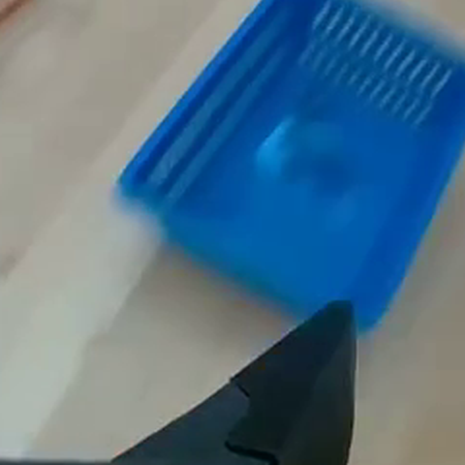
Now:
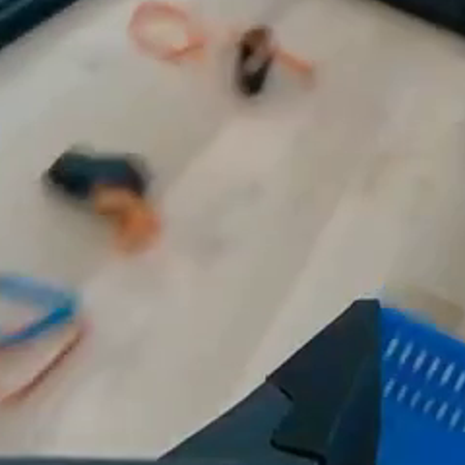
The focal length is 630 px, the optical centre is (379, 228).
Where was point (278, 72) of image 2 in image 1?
out of view
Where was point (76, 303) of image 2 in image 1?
out of view
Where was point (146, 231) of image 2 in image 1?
out of view
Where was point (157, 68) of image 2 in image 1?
out of view
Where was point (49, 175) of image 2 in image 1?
out of view
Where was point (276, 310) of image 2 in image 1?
out of view
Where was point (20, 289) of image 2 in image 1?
out of view
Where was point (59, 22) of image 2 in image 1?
out of view
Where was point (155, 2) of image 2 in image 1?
out of view
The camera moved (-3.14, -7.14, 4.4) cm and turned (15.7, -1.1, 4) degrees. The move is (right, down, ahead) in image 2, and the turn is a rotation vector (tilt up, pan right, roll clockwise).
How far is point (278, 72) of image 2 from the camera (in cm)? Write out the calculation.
In image 1: out of view, so can't triangulate
Depth ≈ 46.8 cm
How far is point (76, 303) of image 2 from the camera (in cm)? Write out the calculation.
In image 1: out of view, so can't triangulate
Depth ≈ 31.2 cm
